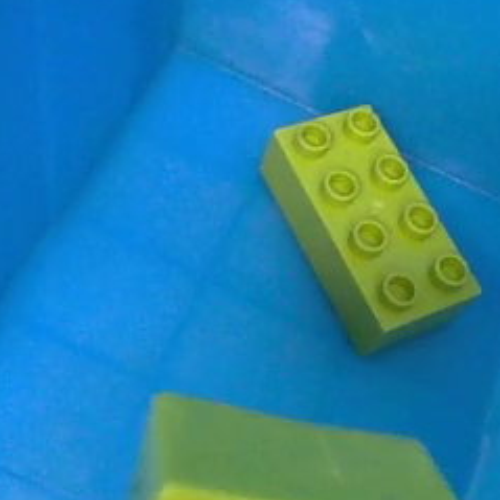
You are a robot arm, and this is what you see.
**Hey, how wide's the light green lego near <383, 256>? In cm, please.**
Approximately 3.5 centimetres.

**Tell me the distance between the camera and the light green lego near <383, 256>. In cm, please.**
It's 21.3 centimetres away.

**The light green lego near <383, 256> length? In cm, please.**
6.4 centimetres.

